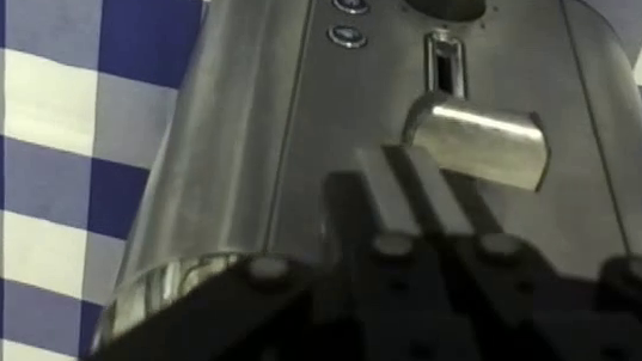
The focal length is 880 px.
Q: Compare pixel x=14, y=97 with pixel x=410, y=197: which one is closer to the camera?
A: Pixel x=410, y=197.
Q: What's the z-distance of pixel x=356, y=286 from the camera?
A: ~4.8 inches.
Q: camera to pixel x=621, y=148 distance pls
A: ~9.4 inches.
